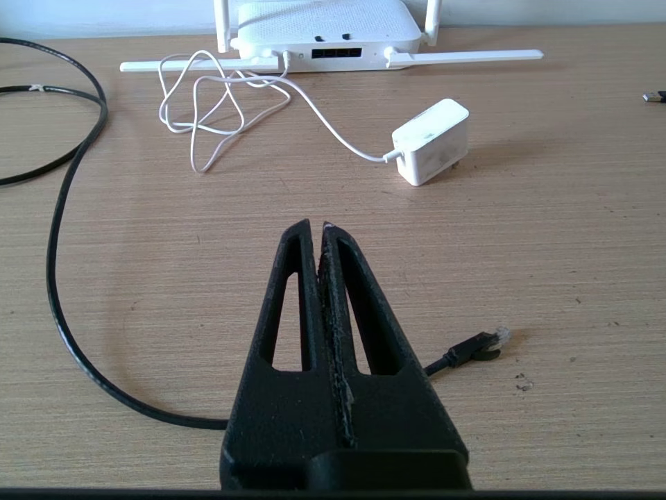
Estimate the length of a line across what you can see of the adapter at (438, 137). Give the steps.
Real span: about 7.2 cm
Endpoints: (396, 165), (468, 118)
Span in the image = sqrt((468 - 396)^2 + (165 - 118)^2) = 86 px
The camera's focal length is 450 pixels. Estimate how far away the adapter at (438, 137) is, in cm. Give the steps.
Distance from the camera = focal length * real span / span in the image = 450 * 7.2 / 86 = 37.7 cm
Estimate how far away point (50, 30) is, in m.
0.597
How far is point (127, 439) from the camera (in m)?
0.262
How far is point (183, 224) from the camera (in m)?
0.368
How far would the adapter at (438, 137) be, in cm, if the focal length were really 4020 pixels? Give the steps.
Distance from the camera = focal length * real span / span in the image = 4020 * 7.2 / 86 = 336.6 cm
